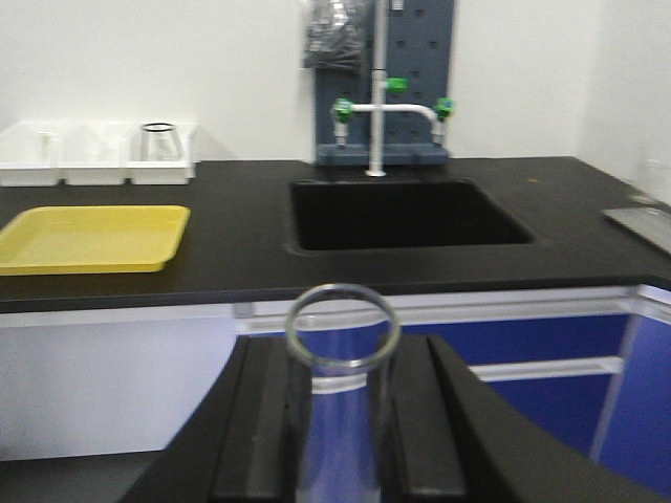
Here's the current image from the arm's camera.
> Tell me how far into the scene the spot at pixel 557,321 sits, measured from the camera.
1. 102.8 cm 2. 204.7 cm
1. 102.8 cm
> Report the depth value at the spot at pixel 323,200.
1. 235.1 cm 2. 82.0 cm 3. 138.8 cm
3. 138.8 cm
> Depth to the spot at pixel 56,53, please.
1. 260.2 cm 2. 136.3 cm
2. 136.3 cm
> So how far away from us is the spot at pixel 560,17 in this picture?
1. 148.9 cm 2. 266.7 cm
1. 148.9 cm
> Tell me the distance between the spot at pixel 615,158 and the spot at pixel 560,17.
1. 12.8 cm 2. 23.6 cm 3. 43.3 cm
3. 43.3 cm
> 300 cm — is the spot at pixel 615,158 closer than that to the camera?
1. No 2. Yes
2. Yes
